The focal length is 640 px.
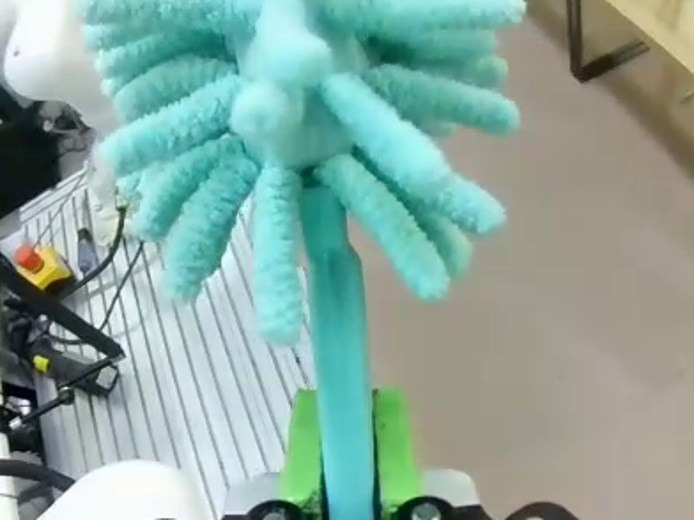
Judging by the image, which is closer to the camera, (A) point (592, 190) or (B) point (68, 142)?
(A) point (592, 190)

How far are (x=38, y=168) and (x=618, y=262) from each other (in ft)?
7.472

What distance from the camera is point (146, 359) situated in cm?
93.0

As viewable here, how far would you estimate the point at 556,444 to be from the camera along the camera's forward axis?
0.565 m

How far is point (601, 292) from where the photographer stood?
62.4 centimetres

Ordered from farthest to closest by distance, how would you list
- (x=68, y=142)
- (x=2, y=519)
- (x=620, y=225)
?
(x=68, y=142) → (x=2, y=519) → (x=620, y=225)

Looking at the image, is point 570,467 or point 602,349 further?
point 602,349

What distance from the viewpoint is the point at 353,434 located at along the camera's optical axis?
110 millimetres

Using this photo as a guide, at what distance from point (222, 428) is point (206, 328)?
15.9 cm

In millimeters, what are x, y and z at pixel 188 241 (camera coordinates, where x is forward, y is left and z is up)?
(105, 26, 3)

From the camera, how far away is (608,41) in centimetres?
78.2

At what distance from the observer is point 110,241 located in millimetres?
1058

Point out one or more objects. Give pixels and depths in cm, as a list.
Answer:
- teal fluffy duster (287, 50): 8.6 cm

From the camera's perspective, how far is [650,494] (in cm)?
51.4

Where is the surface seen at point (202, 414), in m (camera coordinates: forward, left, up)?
(0.858, 0.200, -0.215)

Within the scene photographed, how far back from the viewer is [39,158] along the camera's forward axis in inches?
90.96

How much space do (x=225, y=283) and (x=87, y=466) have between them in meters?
0.349

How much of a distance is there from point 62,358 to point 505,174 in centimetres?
71.7
